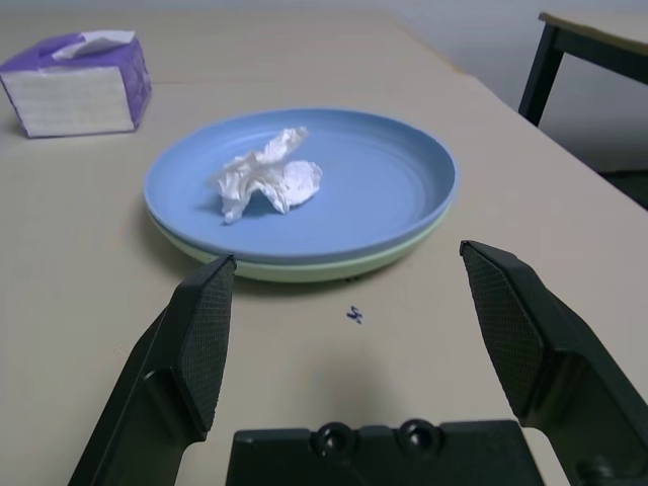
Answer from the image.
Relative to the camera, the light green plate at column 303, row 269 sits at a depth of 0.208 meters.
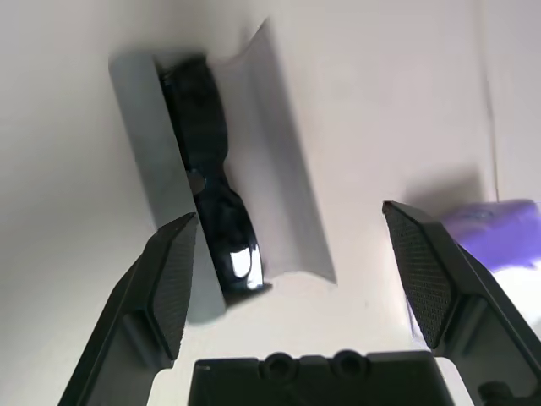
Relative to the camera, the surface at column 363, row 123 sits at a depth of 0.254 meters.
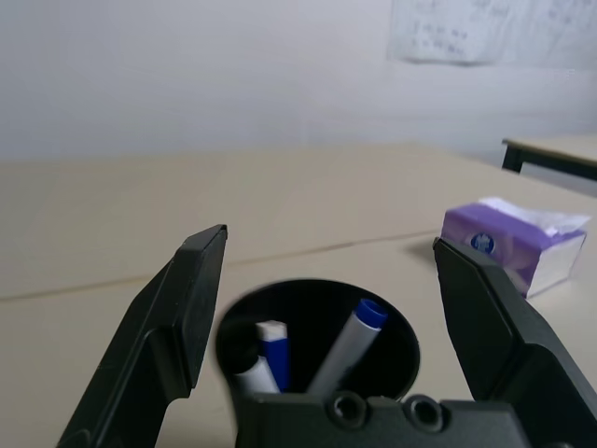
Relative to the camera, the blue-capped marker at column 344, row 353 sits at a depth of 0.161 meters.
